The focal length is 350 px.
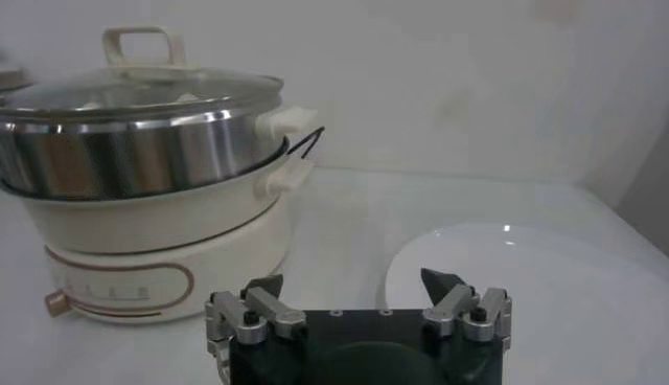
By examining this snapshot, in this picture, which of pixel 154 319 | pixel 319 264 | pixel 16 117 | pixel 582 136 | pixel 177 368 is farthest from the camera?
pixel 582 136

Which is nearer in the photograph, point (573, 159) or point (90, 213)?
point (90, 213)

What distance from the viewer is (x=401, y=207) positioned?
590 mm

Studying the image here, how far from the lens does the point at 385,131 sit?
2.346 feet

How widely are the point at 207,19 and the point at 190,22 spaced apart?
38mm

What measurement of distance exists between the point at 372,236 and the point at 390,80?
13.11 inches

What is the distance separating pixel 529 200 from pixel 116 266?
2.061 feet

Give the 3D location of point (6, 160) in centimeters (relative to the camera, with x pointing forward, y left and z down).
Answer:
(26.7, 25.9, -3.0)

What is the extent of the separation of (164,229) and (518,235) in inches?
17.38

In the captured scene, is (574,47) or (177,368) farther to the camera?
(574,47)

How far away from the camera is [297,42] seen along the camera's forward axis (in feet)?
2.201

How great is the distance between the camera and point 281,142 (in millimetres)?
398

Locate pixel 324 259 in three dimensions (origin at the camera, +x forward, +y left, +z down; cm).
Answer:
(46.5, 1.7, 8.2)

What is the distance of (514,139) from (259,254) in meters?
0.558

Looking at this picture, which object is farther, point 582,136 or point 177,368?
point 582,136

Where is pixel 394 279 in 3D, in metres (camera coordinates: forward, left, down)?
(0.394, -0.066, 0.092)

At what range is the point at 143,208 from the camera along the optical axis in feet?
0.943

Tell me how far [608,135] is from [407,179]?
1.277 ft

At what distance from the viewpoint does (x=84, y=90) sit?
303 millimetres

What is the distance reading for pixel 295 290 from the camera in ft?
1.345

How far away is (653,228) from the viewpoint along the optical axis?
0.713 metres

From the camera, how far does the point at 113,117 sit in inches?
10.14

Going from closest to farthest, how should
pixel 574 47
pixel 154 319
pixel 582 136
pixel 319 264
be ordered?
pixel 154 319
pixel 319 264
pixel 574 47
pixel 582 136
